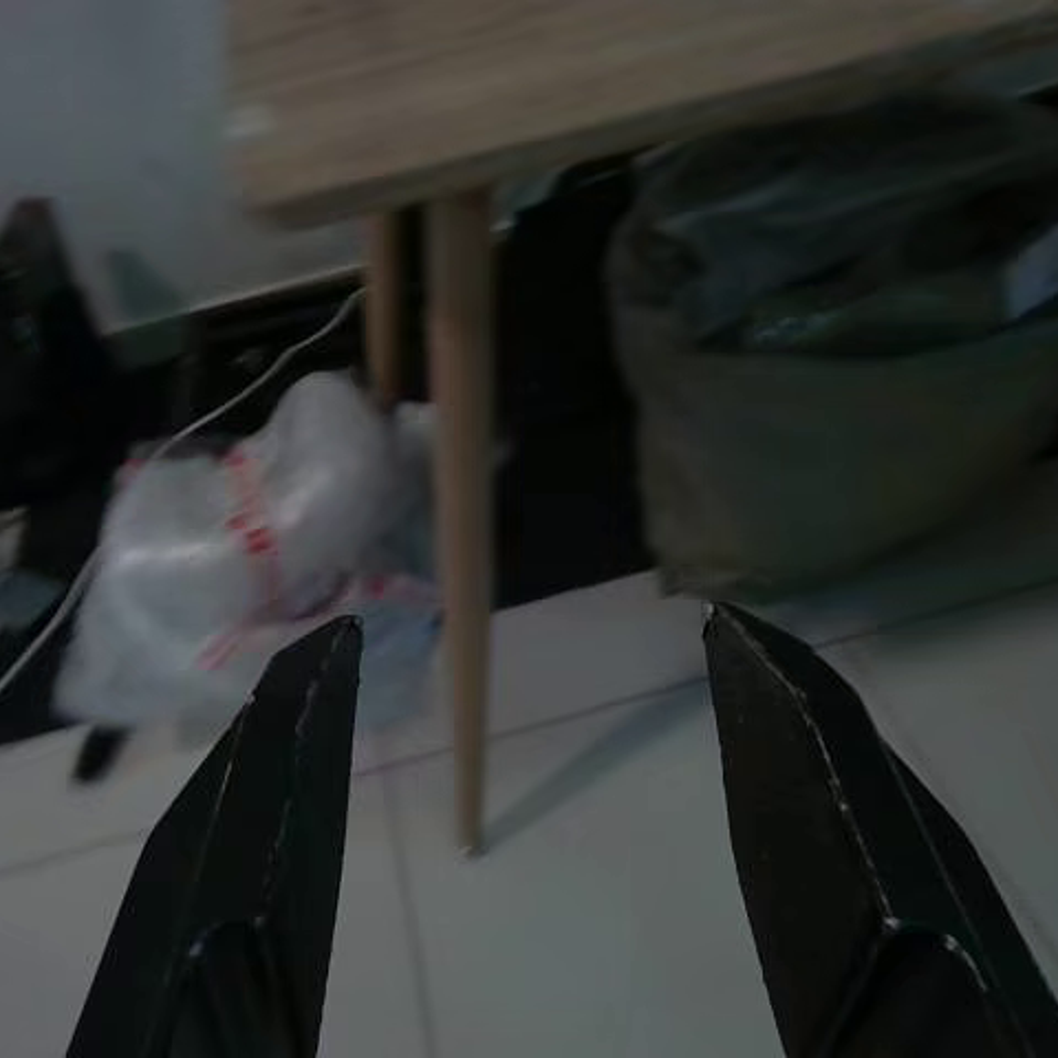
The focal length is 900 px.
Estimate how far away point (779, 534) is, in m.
0.935
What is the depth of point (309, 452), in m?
1.006
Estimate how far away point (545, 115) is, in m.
0.438
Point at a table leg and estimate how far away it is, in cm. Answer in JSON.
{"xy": [461, 241], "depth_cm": 56.3}
